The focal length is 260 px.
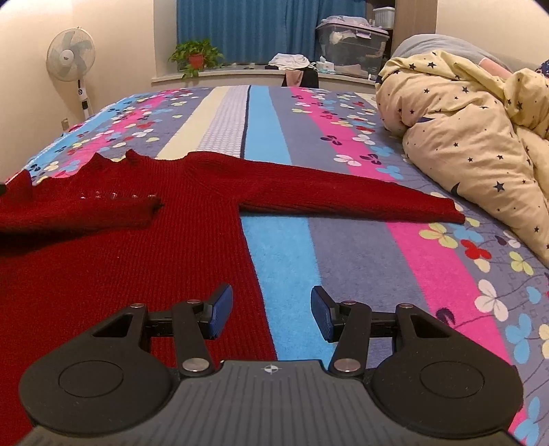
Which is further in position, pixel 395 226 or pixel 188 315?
pixel 395 226

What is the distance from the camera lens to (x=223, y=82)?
5.594ft

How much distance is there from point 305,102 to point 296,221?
0.89 metres

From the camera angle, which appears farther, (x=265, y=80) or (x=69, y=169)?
(x=265, y=80)

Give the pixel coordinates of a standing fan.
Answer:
(71,55)

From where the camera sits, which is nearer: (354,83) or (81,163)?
(81,163)

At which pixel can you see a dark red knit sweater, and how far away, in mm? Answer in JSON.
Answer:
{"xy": [144, 240], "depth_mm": 294}

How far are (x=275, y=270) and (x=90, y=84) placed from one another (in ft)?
7.40

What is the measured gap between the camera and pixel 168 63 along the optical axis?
1.78 m

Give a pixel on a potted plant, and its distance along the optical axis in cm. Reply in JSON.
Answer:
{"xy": [196, 57], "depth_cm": 167.9}

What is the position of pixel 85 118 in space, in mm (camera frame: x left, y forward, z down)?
(1503, 1523, -895)

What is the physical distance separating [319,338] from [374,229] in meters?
0.20

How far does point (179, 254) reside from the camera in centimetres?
28.1

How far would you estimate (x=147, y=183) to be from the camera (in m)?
0.40

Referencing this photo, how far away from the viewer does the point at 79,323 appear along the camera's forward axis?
0.20 meters

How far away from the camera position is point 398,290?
268 millimetres

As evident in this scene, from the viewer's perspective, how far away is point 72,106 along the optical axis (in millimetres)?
1458

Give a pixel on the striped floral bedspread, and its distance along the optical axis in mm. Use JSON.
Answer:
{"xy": [343, 240], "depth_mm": 334}

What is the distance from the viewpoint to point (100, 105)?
1.60m

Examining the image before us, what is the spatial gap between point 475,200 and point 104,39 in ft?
7.91

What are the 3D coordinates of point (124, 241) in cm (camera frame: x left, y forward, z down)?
(18.9, 29.1, 1.6)
